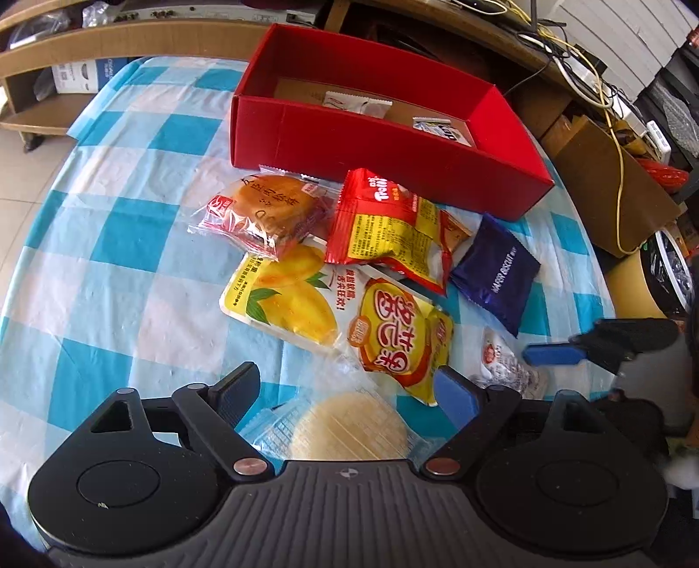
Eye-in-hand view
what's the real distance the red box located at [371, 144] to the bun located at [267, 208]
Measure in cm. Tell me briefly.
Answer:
~9.5 cm
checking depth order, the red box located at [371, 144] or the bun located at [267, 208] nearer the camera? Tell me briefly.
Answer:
Should be the bun.
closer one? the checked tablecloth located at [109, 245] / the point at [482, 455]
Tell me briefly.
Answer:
Should be the point at [482, 455].
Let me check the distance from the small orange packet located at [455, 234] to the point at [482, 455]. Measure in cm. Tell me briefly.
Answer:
Straight line: 22.3 cm.
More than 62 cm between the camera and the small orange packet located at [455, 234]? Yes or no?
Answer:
No
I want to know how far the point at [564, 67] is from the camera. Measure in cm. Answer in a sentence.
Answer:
The depth is 32.9 cm.
